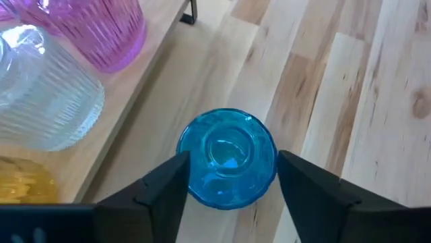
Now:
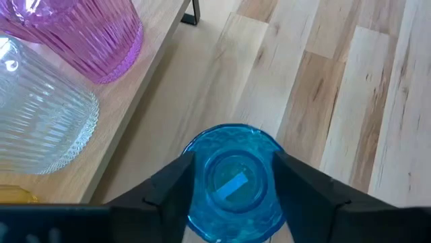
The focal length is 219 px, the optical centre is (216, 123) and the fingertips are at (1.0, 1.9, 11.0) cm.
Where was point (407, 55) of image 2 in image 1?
[379, 59]
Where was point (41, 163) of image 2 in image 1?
[53, 140]
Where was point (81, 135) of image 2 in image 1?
[89, 117]
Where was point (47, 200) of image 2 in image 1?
[57, 173]
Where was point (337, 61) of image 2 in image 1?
[318, 63]
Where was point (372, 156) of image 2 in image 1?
[346, 146]
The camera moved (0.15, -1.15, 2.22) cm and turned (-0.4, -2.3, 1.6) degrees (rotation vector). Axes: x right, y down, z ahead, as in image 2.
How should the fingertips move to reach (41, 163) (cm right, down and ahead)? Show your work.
In image 1: (53, 140)
Lens distortion: small
Without the rotation = (53, 140) rotated by (0.4, 2.3, -1.6) degrees = (67, 142)
Parallax in x = 67 - 41 = 26 px
Pixels from centre = 67 - 216 = -149 px
Depth = (focal length * move right - pixels from centre * move ahead) / parallax = (219 * 0.15 - (-149) * 2.22) / 26 = (32.85 - (-330.78)) / 26 = 363.63 / 26 = 14.0 cm
Right of the camera ~ -11.4 cm
Down from the camera ~ 2.6 cm
Offset = (right, down, depth) - fingertips = (-11.4, 2.6, 14.0) - (1.0, 1.9, 11.0) = (-12.4, 0.7, 3.0) cm
Between the fingers? no
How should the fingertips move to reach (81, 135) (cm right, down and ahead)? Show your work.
In image 1: (89, 117)
Lens distortion: small
Without the rotation = (89, 117) rotated by (0.4, 2.3, -1.6) degrees = (100, 119)
Parallax in x = 100 - 81 = 19 px
Pixels from centre = 100 - 216 = -116 px
Depth = (focal length * move right - pixels from centre * move ahead) / parallax = (219 * 0.15 - (-116) * 2.22) / 19 = (32.85 - (-257.52)) / 19 = 290.37 / 19 = 15.3 cm
Right of the camera = (x - centre x) * depth / focal length = (81 - 216) * 15.3 / 219 = -9.4 cm
Down from the camera = (y - centre y) * depth / focal length = (135 - 123) * 15.3 / 219 = 0.8 cm
Offset = (right, down, depth) - fingertips = (-9.4, 0.8, 15.3) - (1.0, 1.9, 11.0) = (-10.4, -1.1, 4.3) cm
Between the fingers? no
